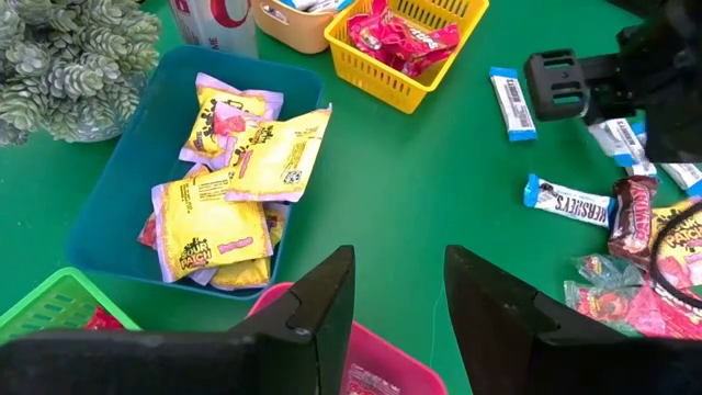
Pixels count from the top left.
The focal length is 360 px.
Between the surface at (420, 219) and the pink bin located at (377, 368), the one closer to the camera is the pink bin located at (377, 368).
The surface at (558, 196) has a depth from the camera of 13.1 in.
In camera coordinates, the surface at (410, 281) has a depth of 11.7 in.
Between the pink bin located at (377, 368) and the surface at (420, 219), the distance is 5.2 in.
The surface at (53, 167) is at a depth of 11.6 in.
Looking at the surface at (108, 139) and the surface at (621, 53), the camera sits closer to the surface at (621, 53).
